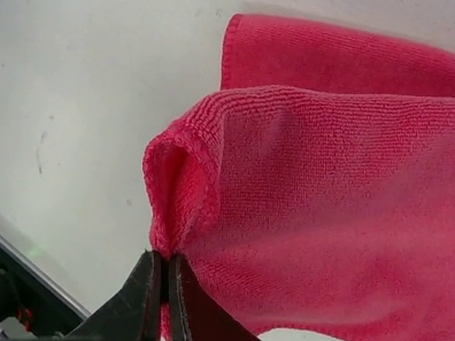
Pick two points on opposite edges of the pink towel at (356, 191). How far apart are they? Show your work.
Real size ~ 14.8 cm
Endpoints: (322, 333), (394, 38)
Size in pixels = sqrt((394 - 322)**2 + (333 - 38)**2) = 304 px
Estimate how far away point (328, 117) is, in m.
0.155
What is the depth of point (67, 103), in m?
0.344
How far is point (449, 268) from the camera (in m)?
0.218
